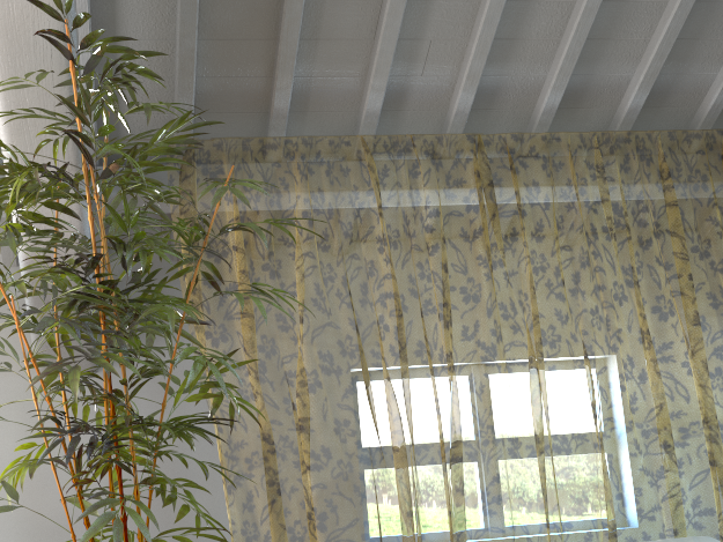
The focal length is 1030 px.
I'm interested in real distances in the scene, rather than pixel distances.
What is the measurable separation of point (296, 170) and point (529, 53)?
5.28 metres

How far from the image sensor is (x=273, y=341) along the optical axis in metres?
10.7

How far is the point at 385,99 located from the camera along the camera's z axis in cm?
477

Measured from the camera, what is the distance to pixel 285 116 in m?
4.64

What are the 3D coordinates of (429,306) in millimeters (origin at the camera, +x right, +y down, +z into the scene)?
(680, 362, 10377)

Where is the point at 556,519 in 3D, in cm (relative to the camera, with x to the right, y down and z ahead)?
(171, 219, 910)

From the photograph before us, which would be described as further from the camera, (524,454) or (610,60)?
(524,454)

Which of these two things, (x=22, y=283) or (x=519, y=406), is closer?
(x=22, y=283)

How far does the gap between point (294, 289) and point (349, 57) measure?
6370 mm

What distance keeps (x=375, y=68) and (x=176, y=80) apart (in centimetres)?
87

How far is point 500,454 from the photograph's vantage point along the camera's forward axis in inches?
385

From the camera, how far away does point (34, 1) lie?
2938 mm

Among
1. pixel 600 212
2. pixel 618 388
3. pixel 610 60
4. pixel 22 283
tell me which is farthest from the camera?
pixel 600 212

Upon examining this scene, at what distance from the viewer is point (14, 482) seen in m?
3.18

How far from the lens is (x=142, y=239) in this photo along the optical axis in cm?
297

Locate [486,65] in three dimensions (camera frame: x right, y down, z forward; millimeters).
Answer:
(559, -926, 4718)

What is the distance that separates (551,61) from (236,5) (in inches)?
58.7

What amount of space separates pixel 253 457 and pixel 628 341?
382 cm

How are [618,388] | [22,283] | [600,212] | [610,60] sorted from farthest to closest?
1. [600,212]
2. [618,388]
3. [610,60]
4. [22,283]

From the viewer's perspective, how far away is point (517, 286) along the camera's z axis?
1029 cm

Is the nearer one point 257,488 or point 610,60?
point 610,60

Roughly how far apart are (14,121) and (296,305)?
707 centimetres

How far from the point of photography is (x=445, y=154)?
34.7ft
